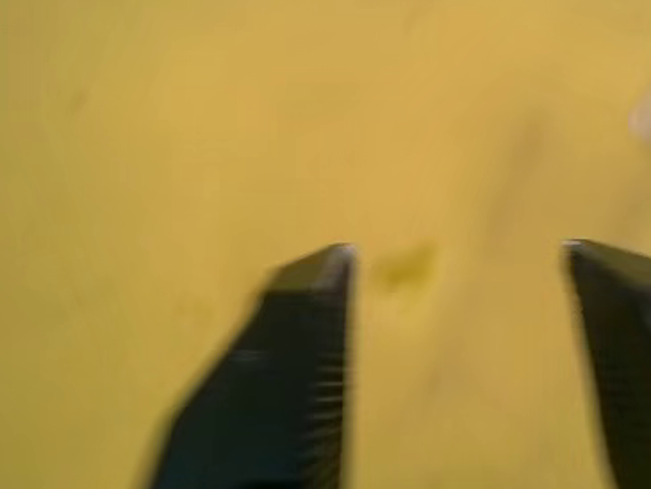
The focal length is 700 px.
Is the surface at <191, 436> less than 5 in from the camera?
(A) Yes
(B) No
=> (A)
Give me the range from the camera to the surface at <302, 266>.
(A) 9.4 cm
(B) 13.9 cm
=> (A)
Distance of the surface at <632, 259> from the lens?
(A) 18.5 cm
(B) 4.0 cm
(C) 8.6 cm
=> (C)
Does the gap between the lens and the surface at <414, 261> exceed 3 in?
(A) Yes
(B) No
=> (A)
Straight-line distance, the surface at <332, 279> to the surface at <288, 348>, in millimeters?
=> 17 mm
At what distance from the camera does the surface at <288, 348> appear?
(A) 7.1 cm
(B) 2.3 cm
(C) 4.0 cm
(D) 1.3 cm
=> (A)
